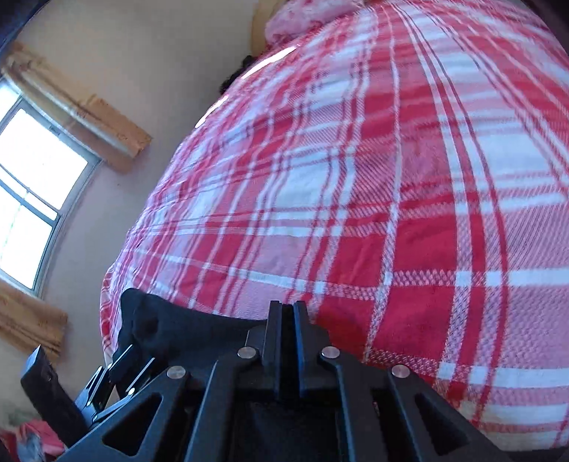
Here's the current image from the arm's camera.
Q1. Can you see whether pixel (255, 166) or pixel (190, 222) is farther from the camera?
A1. pixel (190, 222)

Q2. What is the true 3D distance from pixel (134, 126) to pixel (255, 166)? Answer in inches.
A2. 53.2

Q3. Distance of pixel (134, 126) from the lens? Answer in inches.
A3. 43.5

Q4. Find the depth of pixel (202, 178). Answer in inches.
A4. 15.8

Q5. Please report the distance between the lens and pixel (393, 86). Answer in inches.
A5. 8.3

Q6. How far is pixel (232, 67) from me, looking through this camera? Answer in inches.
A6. 60.8

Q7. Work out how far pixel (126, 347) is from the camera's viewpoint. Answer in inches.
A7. 9.4

